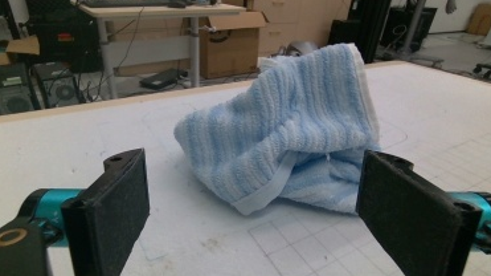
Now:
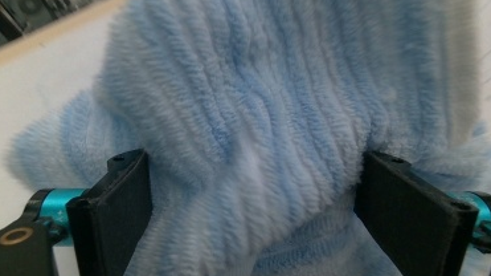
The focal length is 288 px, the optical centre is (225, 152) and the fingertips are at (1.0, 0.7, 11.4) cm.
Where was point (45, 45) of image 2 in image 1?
[143, 102]
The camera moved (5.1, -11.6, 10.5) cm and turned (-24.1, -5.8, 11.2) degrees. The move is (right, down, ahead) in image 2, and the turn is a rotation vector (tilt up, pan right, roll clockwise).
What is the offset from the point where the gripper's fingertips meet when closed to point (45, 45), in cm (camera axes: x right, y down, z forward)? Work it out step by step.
Same point in image 1: (143, 102)
Lens distortion: small
With the camera's turn undone = (143, 102) rotated by (24.1, 5.8, -11.2) degrees = (141, -19)
Parallax in x = 141 - 45 = 96 px
Pixels from centre = 141 - 225 = -84 px
Depth = (focal length * move right - pixels from centre * move ahead) / parallax = (288 * 5.1 - (-84) * 10.5) / 96 = (1468.8 - (-882)) / 96 = 2350.8 / 96 = 24.5 cm
Right of the camera = (x - centre x) * depth / focal length = (45 - 225) * 24.5 / 288 = -15.3 cm
Down from the camera = (y - centre y) * depth / focal length = (45 - 152) * 24.5 / 288 = -9.1 cm
Offset = (right, down, depth) - fingertips = (-15.3, -9.1, 24.5) - (1.0, 0.7, 11.4) = (-16.3, -9.8, 13.1) cm
Between the fingers? no
